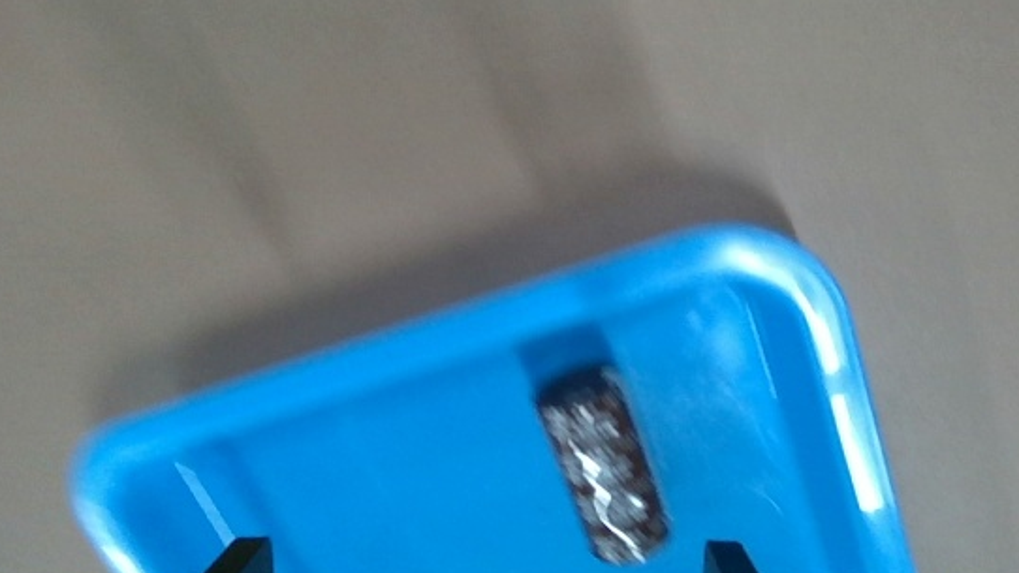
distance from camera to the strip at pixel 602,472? 226 millimeters
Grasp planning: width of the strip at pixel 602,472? 27 millimeters
